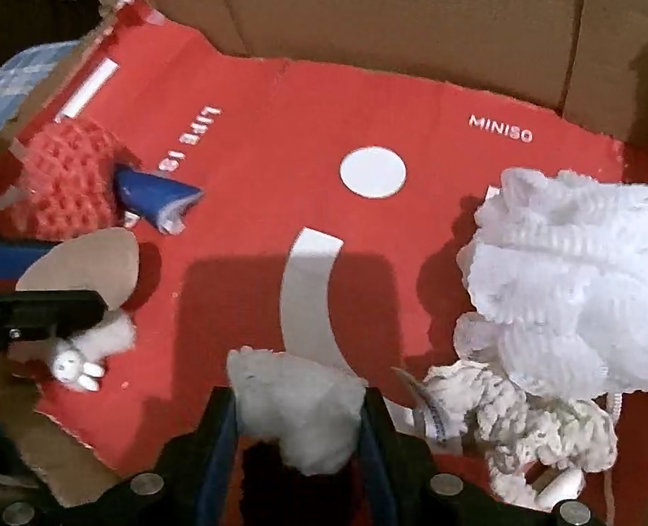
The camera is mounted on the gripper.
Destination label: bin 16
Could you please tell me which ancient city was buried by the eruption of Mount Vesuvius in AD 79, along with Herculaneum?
Pompeii was buried by that eruption along with Herculaneum.
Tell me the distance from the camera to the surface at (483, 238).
132 mm
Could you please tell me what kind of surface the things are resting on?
They are resting on a red printed surface with cardboard around its edges.
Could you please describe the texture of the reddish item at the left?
It has a bumpy, open net-like texture.
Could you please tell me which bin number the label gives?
The label gives bin 16.
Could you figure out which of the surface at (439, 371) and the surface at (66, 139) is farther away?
the surface at (66, 139)
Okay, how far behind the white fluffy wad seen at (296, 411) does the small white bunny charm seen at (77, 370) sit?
58 mm
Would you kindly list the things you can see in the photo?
I can see a white mesh puff, a white fluffy wad in the gripper, a bunch of off-white knotted cord, a red netted item, a crumpled blue piece, a flat beige piece and a little bunny figure.
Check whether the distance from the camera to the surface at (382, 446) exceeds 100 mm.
nope
